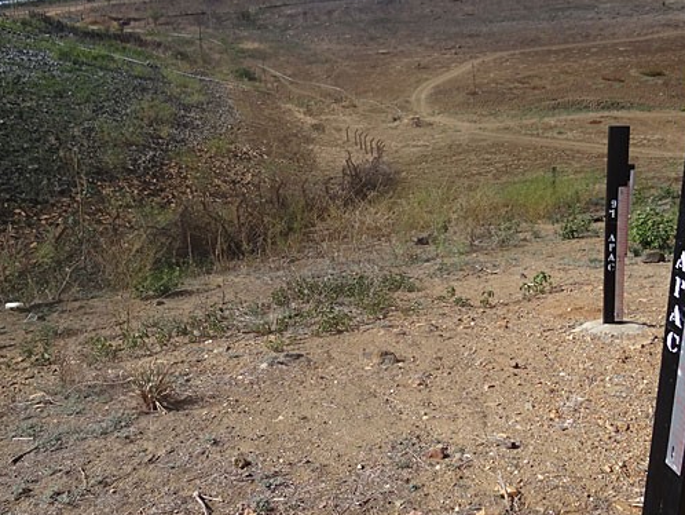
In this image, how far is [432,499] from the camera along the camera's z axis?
9.65ft

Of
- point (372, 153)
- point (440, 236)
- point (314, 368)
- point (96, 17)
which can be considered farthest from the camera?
point (96, 17)

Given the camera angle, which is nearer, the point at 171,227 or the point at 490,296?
the point at 490,296

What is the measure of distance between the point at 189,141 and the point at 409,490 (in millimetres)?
14311

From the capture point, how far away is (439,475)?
122 inches

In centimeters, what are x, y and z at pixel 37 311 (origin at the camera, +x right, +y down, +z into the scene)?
(-292, 52, 695)

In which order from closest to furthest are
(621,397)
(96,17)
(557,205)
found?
(621,397), (557,205), (96,17)

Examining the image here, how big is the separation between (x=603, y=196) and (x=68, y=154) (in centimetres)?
920

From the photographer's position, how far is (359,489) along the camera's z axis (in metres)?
3.07

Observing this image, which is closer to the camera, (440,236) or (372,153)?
(440,236)

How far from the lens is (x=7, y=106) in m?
14.7

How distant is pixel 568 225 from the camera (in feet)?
27.7

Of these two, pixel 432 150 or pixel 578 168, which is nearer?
pixel 578 168

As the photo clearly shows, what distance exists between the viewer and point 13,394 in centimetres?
469

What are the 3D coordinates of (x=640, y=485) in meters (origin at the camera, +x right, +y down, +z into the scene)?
(1.21, 0.93, 2.84)

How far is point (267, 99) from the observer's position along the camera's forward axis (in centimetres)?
2636

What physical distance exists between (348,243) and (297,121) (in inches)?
582

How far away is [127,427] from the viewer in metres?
3.97

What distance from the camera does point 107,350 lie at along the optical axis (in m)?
5.28

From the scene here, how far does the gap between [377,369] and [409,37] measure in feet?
146

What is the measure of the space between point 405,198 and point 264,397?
8.15 meters

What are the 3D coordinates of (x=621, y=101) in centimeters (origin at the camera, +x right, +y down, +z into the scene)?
(886, -497, 2220)

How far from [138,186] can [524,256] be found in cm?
753
